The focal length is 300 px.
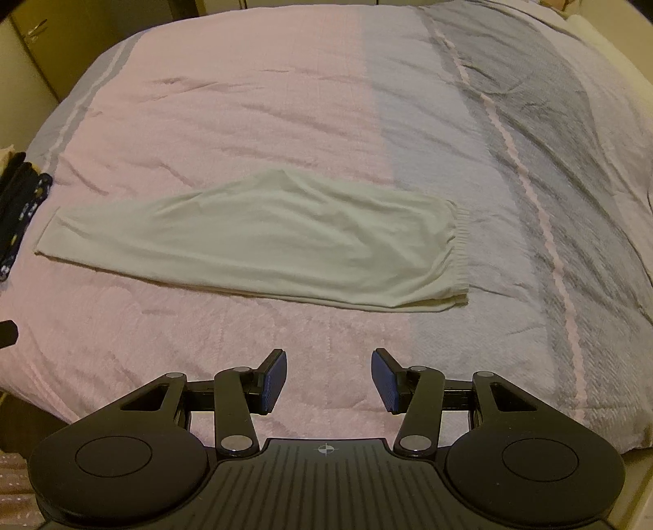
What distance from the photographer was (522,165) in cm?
46.9

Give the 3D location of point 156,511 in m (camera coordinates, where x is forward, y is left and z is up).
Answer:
(0.034, 0.027, -0.039)

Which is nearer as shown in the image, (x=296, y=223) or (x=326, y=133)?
(x=296, y=223)

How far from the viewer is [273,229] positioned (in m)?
0.409

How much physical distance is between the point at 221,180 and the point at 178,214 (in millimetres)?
104

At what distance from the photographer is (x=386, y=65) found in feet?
1.985

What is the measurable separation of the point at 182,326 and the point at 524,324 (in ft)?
1.514

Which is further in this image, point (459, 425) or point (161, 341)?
point (161, 341)

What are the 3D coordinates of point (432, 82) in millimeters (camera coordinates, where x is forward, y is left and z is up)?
(572, -262, 458)

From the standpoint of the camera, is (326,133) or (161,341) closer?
(161,341)

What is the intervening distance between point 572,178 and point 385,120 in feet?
1.373

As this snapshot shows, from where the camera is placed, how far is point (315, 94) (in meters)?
0.566

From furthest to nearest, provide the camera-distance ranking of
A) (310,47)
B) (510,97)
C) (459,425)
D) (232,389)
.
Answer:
1. (310,47)
2. (510,97)
3. (459,425)
4. (232,389)

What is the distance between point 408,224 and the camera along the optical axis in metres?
0.399

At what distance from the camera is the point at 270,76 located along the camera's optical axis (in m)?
0.606

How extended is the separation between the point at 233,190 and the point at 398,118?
13.61 inches

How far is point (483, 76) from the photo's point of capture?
0.555m

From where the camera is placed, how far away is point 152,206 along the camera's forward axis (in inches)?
17.71

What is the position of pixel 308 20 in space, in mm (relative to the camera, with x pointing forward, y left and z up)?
(742, 39, 852)

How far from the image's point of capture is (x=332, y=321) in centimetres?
36.8

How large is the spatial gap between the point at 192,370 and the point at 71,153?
0.752 m

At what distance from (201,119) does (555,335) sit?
30.23 inches

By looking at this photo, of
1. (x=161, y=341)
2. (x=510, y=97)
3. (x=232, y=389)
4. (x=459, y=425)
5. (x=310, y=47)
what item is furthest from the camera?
(x=310, y=47)
